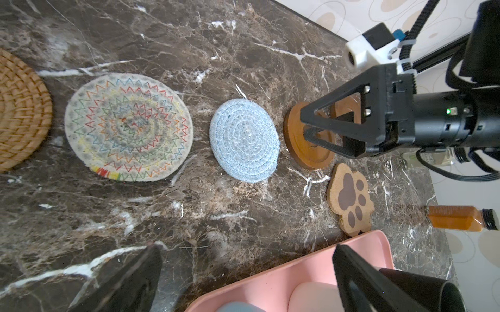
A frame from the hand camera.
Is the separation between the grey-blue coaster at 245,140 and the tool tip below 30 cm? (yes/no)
yes
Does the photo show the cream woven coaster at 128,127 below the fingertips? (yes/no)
No.
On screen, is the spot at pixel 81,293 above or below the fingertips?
In the picture, the spot at pixel 81,293 is below the fingertips.
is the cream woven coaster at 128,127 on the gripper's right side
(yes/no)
no
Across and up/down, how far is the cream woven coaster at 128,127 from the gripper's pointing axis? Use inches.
The gripper should go 4.5 in to the left and 1.4 in up.
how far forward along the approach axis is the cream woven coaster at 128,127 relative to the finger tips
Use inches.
It's 4.1 in.
